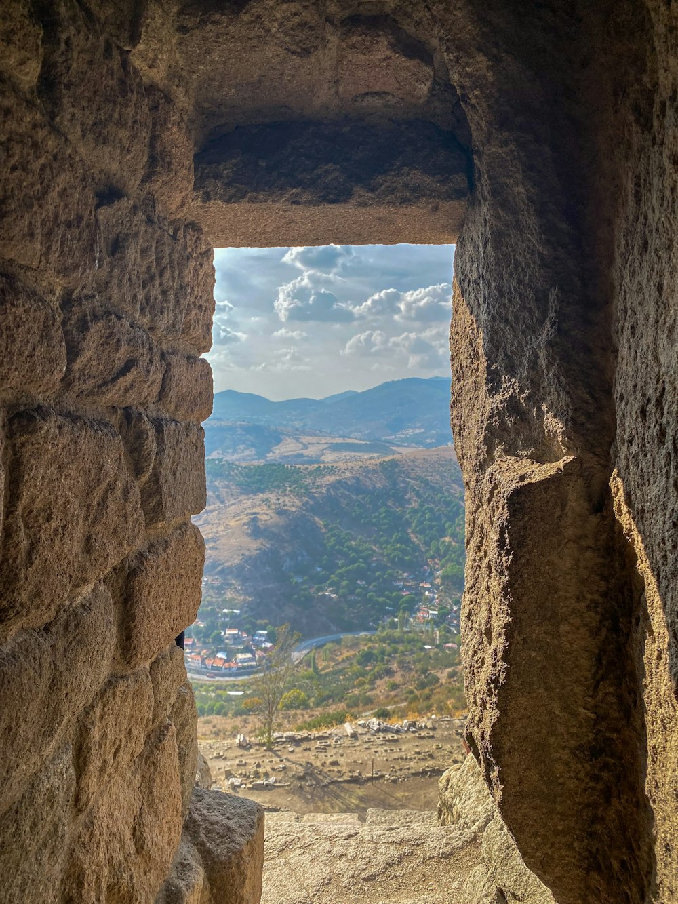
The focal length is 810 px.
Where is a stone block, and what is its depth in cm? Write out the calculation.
Position in the image: (156, 274)
Opposite edges: (104, 206), (209, 345)
Span in the image = sqrt((209 - 104)^2 + (345 - 206)^2) = 174 px
True span: about 58.4 cm
Depth = focal length * true span / span in the image = 810 * 58.4 / 174 = 271.9 cm
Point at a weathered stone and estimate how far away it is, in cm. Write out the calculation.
Position in the image: (332, 179)
Opposite edges: (196, 187), (468, 179)
Span in the image = sqrt((468 - 196)^2 + (187 - 179)^2) = 272 px
True span: about 94.2 cm
Depth = focal length * true span / span in the image = 810 * 94.2 / 272 = 280.5 cm
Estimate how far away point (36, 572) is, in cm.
247.9
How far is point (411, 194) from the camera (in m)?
2.814
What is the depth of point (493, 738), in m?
2.660
